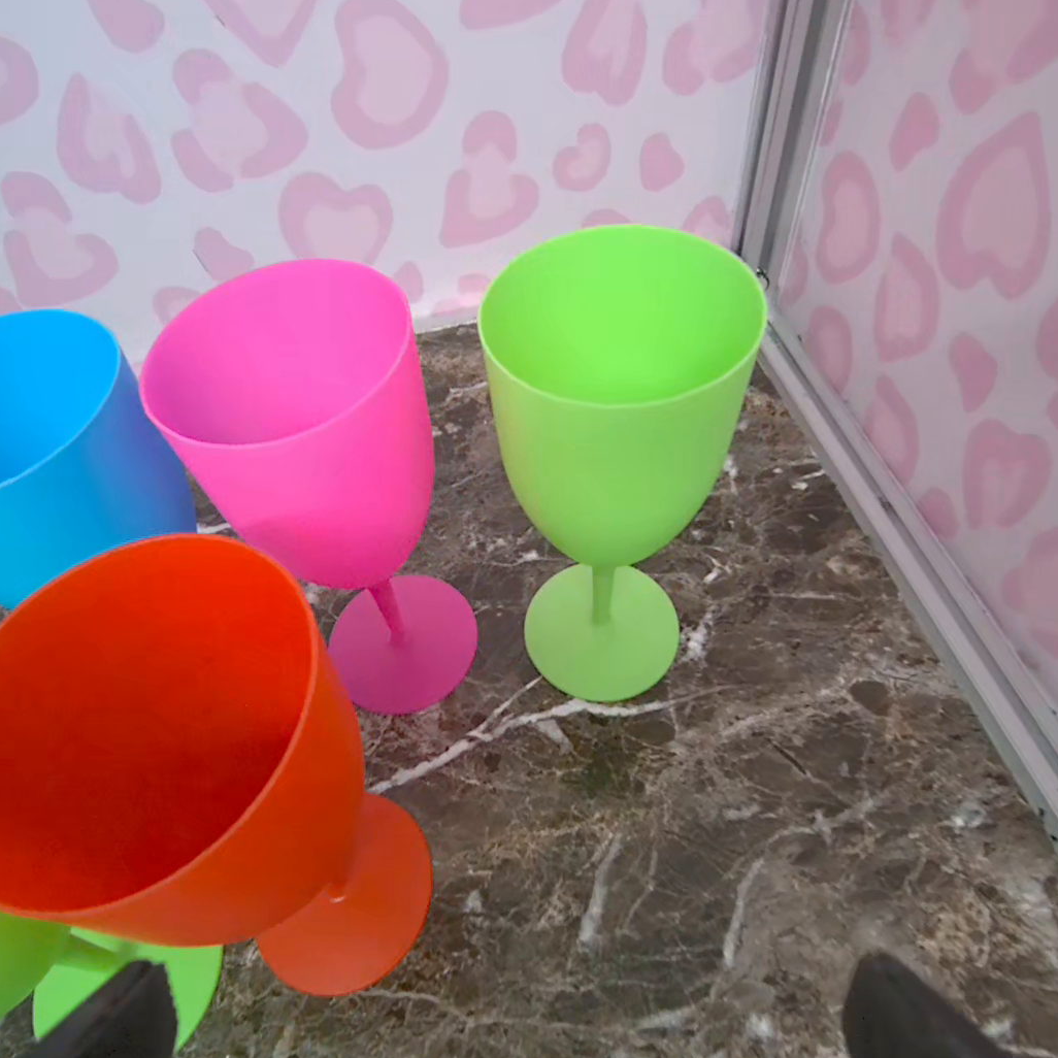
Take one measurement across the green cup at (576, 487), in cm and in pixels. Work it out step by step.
Physical size ≈ 18.1 cm
Opposite edges: (531, 658), (647, 227)
Apparent size = √((647 - 531)² + (658 - 227)²) = 446 px
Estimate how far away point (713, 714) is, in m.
0.311
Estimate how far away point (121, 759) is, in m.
0.191
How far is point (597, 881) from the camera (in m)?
0.278
